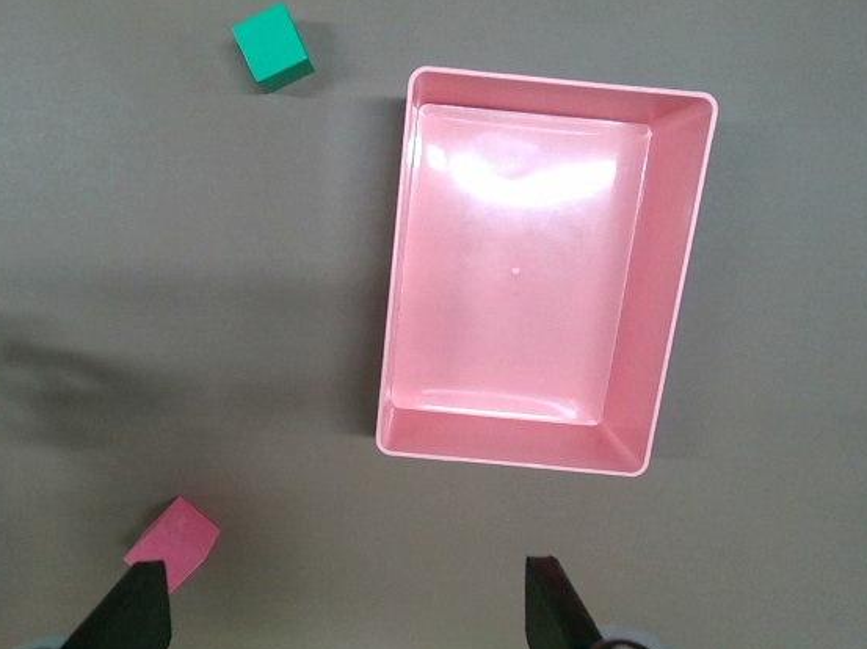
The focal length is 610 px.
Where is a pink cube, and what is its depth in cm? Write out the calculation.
Location: (181, 540)
Opposite edges: (151, 527), (197, 566)
Size in the image = √((197 - 151)² + (566 - 527)²) = 60 px
Physical size ≈ 6.1 cm
Distance from the camera = focal length · physical size / size in the image = 610 · 6.1 / 60 = 62.0 cm
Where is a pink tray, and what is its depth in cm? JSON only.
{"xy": [549, 193], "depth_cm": 57.5}
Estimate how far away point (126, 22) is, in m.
0.552
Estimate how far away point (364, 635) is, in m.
0.692
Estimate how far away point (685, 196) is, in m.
0.500
